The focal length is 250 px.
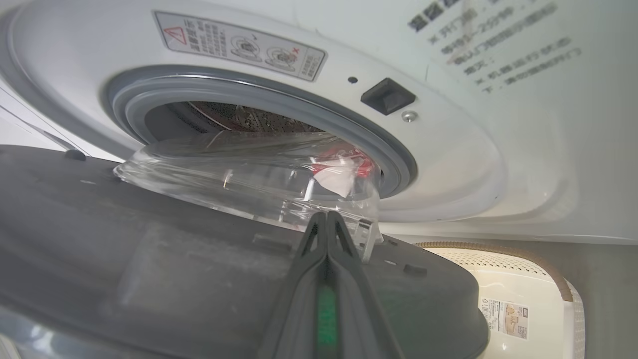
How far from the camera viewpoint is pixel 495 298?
1.476ft

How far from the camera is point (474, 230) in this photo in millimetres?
341

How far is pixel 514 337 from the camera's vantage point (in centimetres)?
40.6

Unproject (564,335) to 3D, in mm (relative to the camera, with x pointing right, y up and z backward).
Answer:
(381, -240, -346)

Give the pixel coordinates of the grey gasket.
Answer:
(259, 94)

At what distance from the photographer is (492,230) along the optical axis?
32.4cm

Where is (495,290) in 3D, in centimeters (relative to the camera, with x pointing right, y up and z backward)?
(34.4, -21.5, -45.4)

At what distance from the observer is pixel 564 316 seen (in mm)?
354

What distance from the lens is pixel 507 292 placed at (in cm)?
43.6

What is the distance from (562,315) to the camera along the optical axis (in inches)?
14.05

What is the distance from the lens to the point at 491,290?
460 mm

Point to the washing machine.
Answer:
[463,165]
